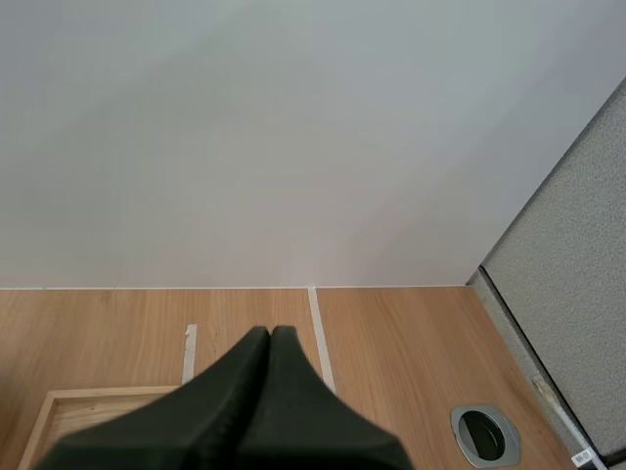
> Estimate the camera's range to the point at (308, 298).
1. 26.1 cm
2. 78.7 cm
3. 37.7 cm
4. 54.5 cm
4. 54.5 cm
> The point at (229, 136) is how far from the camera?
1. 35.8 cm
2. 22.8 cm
1. 35.8 cm
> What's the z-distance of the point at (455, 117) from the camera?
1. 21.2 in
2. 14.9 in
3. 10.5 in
2. 14.9 in
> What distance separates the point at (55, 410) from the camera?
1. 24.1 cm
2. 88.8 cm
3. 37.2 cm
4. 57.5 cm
3. 37.2 cm
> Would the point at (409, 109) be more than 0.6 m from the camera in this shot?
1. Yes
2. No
2. No
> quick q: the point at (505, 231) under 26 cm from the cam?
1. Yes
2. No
2. No
